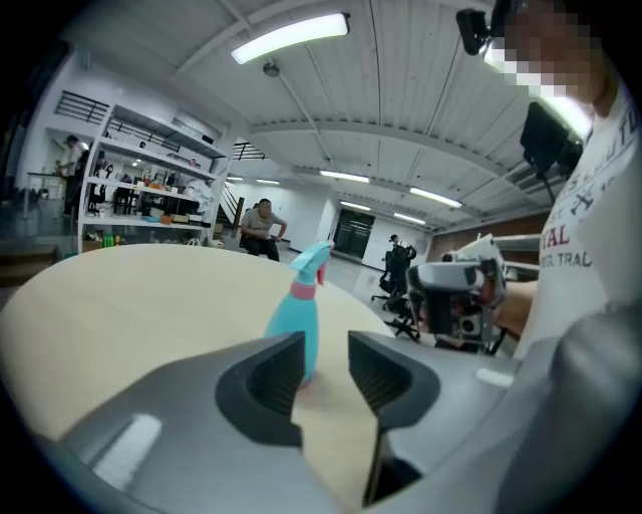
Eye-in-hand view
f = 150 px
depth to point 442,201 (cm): 258.7
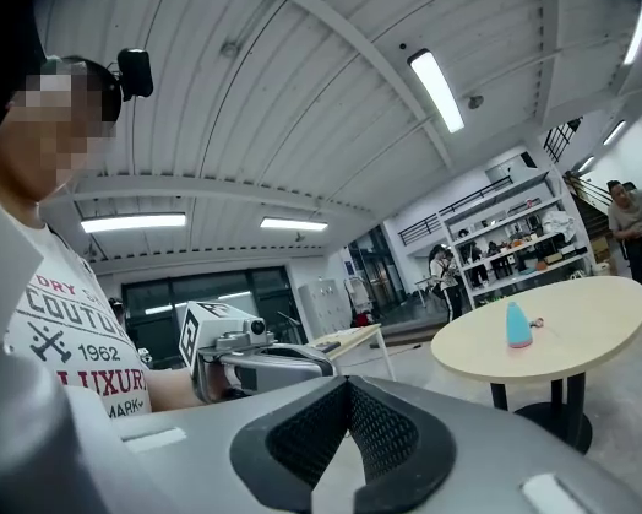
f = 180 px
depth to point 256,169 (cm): 201.2
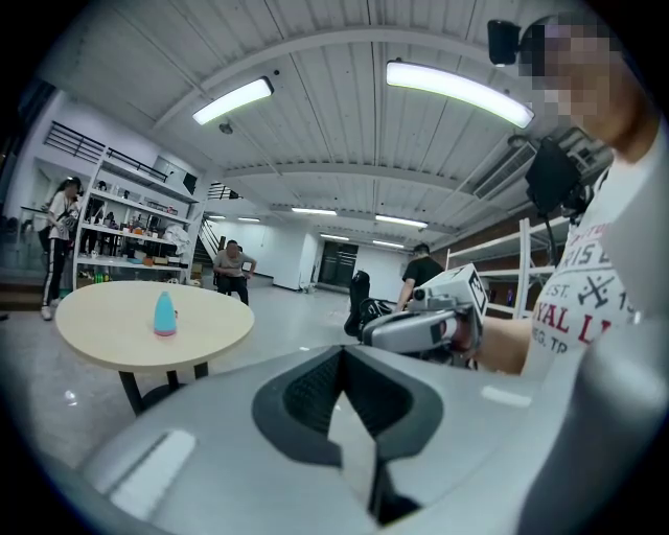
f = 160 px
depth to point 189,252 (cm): 217.6
